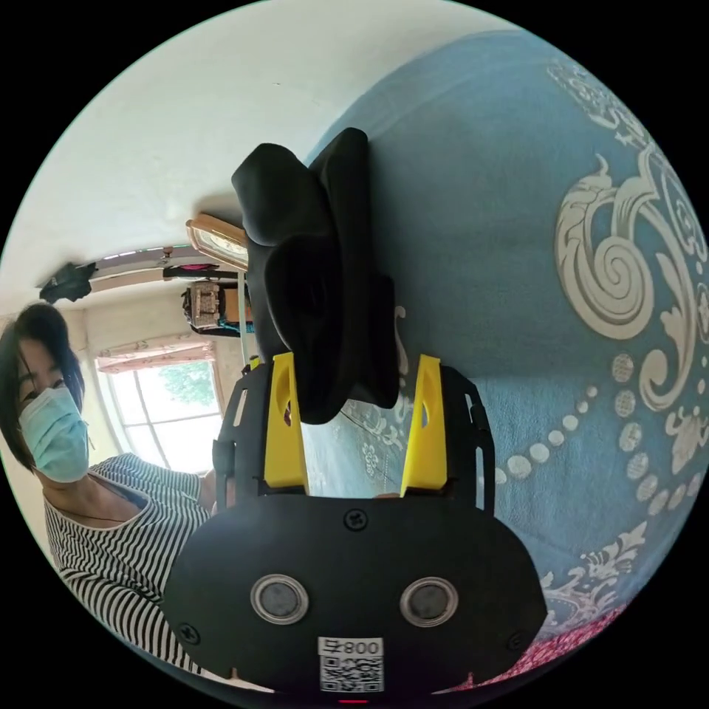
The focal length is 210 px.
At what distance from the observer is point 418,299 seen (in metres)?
0.199

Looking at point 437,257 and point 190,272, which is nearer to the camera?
point 437,257

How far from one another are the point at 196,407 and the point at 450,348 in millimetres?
4178

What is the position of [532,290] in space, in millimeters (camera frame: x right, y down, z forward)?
(121, -49, 108)

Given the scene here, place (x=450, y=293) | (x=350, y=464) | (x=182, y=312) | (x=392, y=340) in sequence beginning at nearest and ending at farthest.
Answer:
(x=450, y=293) → (x=392, y=340) → (x=350, y=464) → (x=182, y=312)

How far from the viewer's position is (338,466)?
44.3 cm

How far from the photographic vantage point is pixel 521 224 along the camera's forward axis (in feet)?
0.331

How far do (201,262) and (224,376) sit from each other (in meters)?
2.594

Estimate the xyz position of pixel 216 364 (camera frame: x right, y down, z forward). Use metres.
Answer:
(-2.319, 0.059, 2.939)

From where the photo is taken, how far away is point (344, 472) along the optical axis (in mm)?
416

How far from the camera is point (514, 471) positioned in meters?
0.127

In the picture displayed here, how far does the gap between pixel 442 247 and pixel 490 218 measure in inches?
2.02

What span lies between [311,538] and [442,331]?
0.182 m

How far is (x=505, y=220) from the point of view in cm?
11.0

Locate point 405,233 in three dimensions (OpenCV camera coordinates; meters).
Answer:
(0.050, -0.135, 0.192)

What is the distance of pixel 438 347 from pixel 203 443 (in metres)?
4.549

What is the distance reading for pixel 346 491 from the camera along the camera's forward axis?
0.429m

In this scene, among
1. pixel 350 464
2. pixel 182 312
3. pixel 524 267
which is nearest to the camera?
pixel 524 267

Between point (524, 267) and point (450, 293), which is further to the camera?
point (450, 293)

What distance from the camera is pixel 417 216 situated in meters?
0.174

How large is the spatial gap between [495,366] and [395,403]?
13.1cm

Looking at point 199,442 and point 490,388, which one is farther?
point 199,442

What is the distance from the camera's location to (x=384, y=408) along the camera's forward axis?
25.1 centimetres
